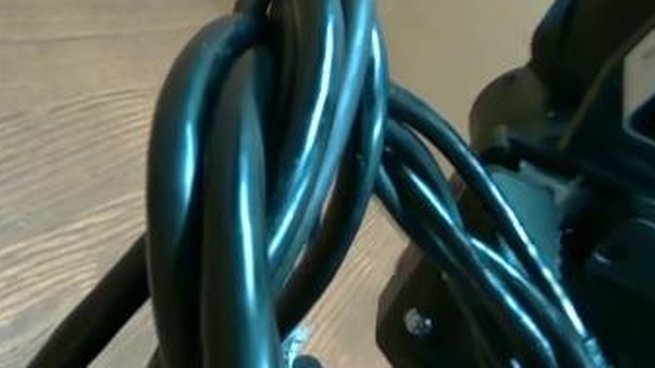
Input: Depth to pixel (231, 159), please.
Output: ~2.7 inches
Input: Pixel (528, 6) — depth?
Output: ~33.5 inches
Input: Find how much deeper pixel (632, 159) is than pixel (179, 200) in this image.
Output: ~4.3 inches
